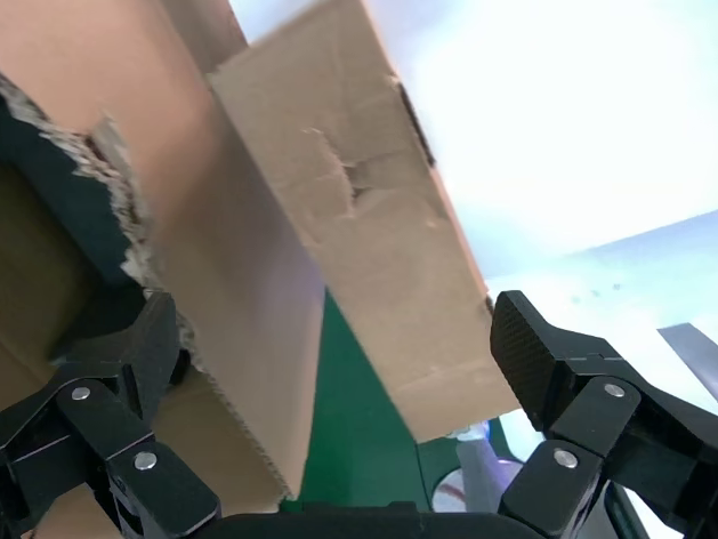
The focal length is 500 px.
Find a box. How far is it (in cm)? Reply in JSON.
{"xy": [309, 88], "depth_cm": 14.5}
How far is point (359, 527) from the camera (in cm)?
7.1
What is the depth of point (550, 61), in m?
0.364
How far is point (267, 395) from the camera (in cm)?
31.1
